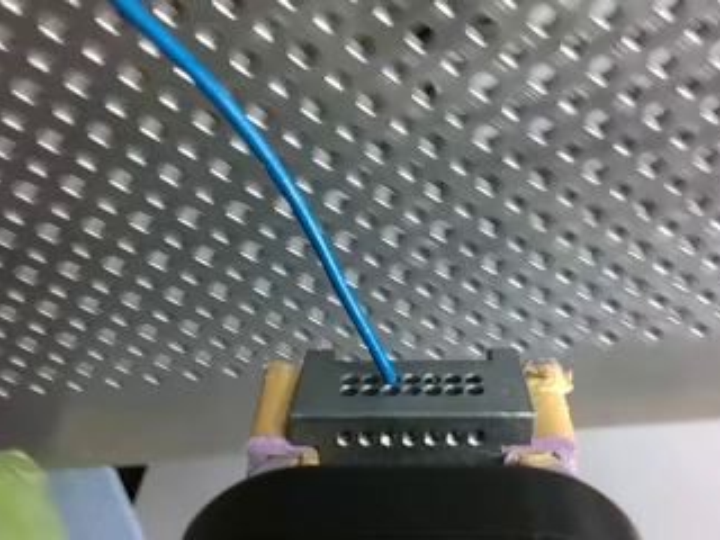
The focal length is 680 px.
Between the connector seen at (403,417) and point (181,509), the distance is 73.5 cm.
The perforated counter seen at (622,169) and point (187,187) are 16.7 cm apart.
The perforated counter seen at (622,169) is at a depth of 25.1 cm.
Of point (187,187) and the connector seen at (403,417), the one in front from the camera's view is the connector seen at (403,417).
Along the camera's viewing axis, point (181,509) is 76.7 cm out.
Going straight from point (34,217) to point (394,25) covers 16.6 cm.
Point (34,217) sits 28.6 cm from the camera.
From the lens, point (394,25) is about 22.5 cm away.
